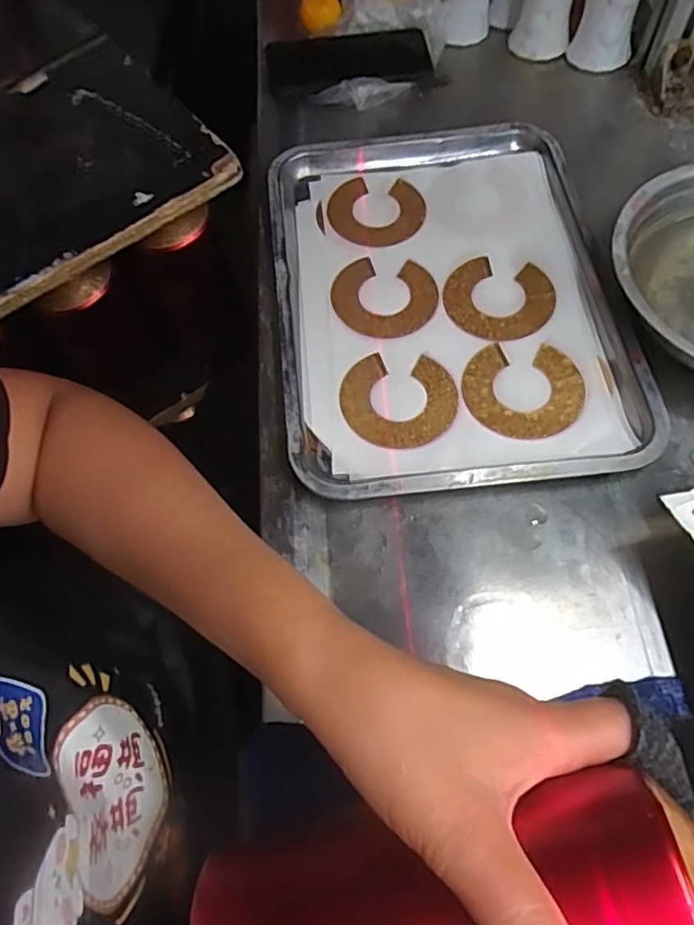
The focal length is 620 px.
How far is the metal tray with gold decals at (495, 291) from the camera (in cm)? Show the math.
Edge pixels: (284, 412), (668, 412)
True size ≈ 30.2 cm
Size in the image = 668 - 284 = 384 px
Depth = focal length · true size / size in the image = 620 · 30.2 / 384 = 48.8 cm
